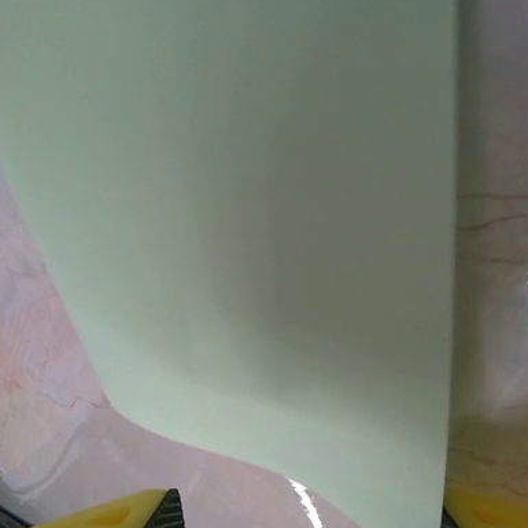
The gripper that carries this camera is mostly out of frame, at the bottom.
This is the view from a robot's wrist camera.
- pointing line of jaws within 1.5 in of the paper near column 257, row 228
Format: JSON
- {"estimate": false}
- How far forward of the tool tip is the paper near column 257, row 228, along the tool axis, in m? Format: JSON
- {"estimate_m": 0.009}
